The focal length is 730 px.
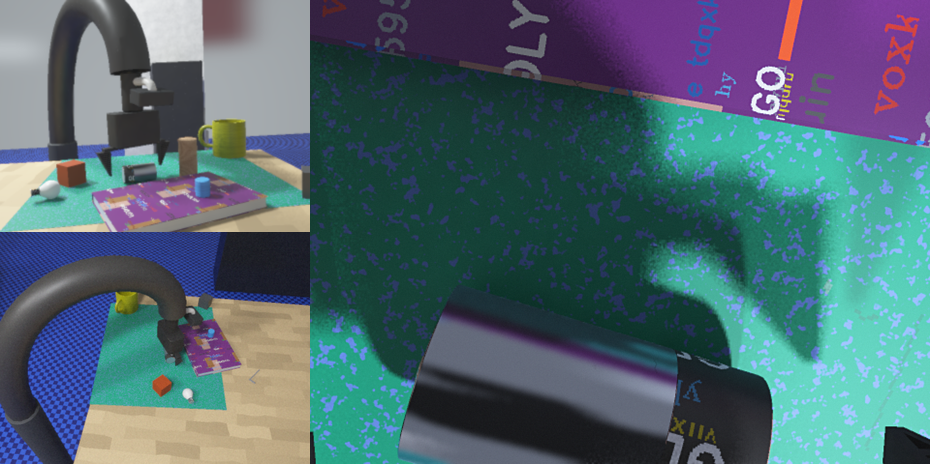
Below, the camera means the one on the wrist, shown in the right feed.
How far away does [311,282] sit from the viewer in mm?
149

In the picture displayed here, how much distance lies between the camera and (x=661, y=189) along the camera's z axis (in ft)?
0.482

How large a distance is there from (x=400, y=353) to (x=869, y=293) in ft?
0.321

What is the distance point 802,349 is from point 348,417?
0.097m

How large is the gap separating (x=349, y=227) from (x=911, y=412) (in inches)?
4.87

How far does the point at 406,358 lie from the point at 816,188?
0.091m

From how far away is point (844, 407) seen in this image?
0.515 feet

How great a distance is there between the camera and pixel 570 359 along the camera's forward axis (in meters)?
0.126

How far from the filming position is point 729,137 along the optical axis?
145 mm

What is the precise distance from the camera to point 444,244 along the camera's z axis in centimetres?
14.8

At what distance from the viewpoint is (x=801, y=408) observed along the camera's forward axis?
0.157 metres

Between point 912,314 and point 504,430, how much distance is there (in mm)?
88

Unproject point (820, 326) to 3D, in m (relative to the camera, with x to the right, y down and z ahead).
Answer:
(0.042, 0.020, 0.153)

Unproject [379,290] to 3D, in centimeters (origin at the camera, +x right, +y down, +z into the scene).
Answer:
(-4.9, 1.2, 15.0)

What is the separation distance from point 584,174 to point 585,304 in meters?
0.027

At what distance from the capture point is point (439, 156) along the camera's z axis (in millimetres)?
145

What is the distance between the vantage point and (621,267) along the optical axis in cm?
15.0

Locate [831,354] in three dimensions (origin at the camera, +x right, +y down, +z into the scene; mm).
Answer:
(44, 26, 154)
